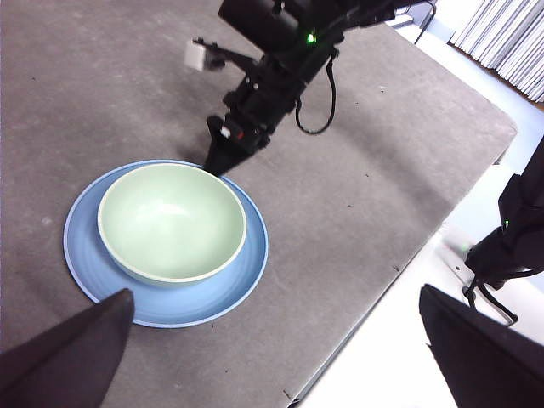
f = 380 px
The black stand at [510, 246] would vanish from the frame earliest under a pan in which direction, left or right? left
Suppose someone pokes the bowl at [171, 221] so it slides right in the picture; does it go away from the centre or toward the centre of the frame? toward the centre
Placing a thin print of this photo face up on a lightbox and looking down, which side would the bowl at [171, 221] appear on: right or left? left
